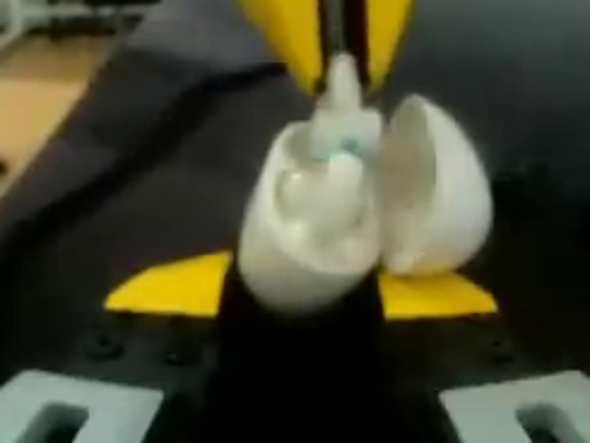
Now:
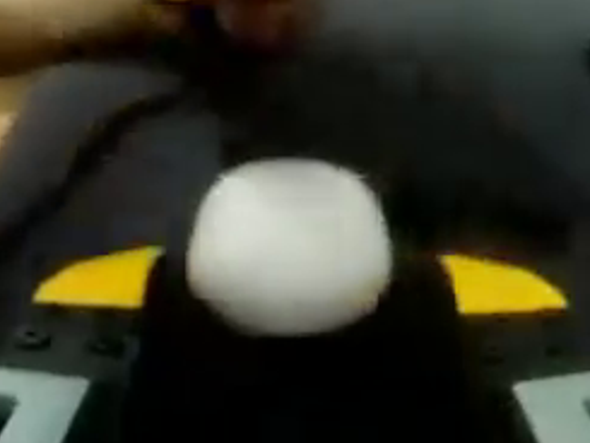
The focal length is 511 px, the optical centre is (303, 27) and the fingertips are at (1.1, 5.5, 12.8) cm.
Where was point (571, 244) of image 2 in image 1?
out of view
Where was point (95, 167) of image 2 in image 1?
[162, 152]
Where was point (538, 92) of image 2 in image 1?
out of view
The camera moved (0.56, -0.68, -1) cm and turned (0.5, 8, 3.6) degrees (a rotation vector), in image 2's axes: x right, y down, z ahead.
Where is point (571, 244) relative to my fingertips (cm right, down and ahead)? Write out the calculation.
Same point in image 1: out of view, so can't triangulate
Depth by eye ≈ 13.5 cm
Right of the camera ≈ 8.5 cm
Down from the camera ≈ 6.9 cm
Offset = (right, down, depth) − fingertips = (8.5, 6.9, 13.5) − (1.1, 5.5, 12.8) = (7.4, 1.4, 0.7) cm
Is that point where the fingertips would close? no
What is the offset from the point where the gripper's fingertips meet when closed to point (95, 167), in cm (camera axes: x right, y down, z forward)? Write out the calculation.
Same point in image 1: (162, 152)
Lens distortion: too large to triangulate
Depth by eye ≈ 19.6 cm
Right of the camera ≈ -8.8 cm
Down from the camera ≈ 5.9 cm
Offset = (right, down, depth) − fingertips = (-8.8, 5.9, 19.6) − (1.1, 5.5, 12.8) = (-9.9, 0.4, 6.8) cm
Is that point where the fingertips would close? no
